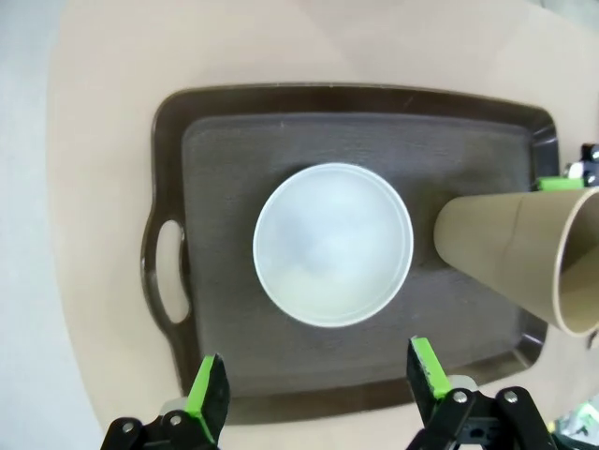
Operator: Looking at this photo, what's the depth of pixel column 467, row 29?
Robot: roughly 30.0 centimeters
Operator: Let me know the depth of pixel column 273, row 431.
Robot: roughly 30.7 centimeters
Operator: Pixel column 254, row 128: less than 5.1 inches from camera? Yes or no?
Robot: no
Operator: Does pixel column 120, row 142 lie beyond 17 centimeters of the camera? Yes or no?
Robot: yes
